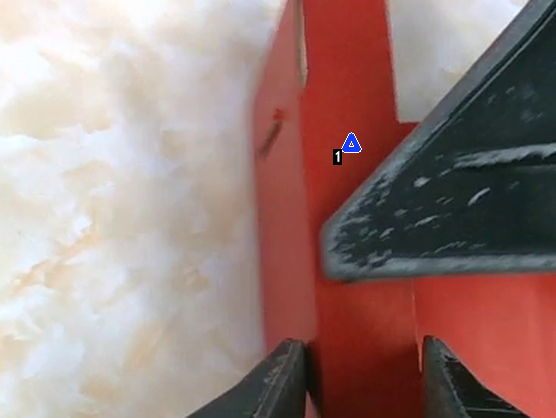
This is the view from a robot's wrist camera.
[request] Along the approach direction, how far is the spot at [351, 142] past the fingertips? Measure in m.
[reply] 0.034m.
